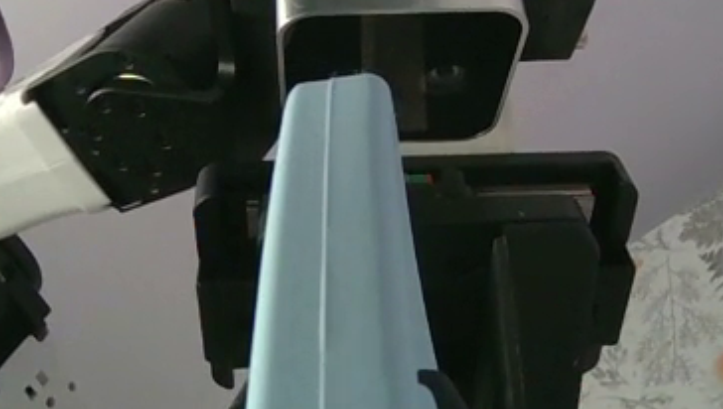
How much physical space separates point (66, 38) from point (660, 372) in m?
0.57

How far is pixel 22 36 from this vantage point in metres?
0.73

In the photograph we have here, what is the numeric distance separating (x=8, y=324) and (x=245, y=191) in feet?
1.09

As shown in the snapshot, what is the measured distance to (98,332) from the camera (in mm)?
854

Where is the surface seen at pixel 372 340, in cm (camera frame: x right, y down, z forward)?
(0.1, 1.0, 6.6)

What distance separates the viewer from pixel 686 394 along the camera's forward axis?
0.64 meters

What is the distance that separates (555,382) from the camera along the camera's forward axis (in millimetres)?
162

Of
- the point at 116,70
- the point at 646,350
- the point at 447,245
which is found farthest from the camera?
the point at 646,350

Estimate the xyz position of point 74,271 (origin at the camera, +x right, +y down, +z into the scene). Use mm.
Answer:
(-278, 63, 826)

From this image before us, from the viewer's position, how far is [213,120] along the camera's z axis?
26.4 cm

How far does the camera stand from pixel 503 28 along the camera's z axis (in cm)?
14.4

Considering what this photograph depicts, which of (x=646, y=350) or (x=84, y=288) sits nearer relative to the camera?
(x=646, y=350)

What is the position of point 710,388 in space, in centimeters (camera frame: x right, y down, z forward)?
(25.1, 13.1, 63.4)

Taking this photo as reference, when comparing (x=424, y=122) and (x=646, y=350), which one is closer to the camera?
(x=424, y=122)

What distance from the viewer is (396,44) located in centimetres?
14.6

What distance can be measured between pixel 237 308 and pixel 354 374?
0.488 ft

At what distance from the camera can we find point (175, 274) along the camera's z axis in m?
0.84

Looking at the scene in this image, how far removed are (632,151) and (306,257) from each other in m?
0.82

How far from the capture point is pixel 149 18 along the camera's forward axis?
0.913 ft

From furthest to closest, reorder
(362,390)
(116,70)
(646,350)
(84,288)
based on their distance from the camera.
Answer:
(84,288) → (646,350) → (116,70) → (362,390)

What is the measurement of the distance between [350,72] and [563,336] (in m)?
0.07

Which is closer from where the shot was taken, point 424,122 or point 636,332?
point 424,122

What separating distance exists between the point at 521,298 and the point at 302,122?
89 millimetres
